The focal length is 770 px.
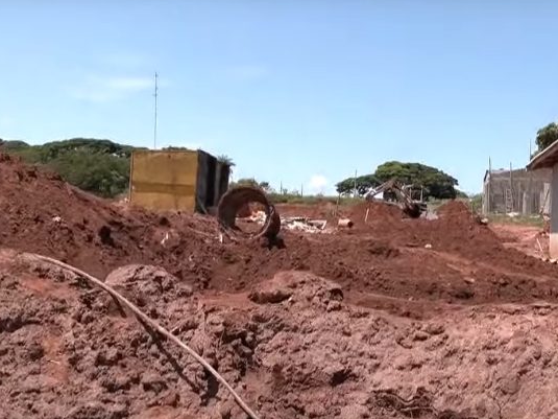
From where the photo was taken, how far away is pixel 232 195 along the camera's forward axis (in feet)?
50.6

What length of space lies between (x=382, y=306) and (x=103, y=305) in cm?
368

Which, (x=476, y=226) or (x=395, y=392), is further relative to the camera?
(x=476, y=226)

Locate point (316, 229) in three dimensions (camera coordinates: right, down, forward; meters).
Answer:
(1.18, 0.62, 24.16)

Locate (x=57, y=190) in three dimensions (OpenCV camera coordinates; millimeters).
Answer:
(-3291, -279, 11446)

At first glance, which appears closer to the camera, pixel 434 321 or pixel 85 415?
pixel 85 415

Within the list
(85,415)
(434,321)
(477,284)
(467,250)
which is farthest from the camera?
(467,250)

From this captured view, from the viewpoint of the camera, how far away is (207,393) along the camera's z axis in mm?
6718

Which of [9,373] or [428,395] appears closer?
[9,373]

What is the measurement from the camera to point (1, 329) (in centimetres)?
646

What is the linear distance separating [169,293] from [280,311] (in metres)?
1.20

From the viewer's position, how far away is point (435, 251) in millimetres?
17746

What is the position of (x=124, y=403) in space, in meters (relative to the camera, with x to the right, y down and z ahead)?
(-1.26, 1.58, 6.30)

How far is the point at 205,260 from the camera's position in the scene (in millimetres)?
11663

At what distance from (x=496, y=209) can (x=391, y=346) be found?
36921 millimetres

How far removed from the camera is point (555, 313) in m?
8.46

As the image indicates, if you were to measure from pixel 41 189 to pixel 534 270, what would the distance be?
9762 millimetres

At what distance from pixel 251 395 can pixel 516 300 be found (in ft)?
17.7

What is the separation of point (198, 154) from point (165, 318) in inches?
442

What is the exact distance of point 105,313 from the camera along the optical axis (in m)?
6.98

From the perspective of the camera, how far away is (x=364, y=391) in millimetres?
7424

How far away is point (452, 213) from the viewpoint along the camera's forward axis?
25.7 m

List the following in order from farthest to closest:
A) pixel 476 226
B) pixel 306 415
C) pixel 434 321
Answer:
pixel 476 226 → pixel 434 321 → pixel 306 415
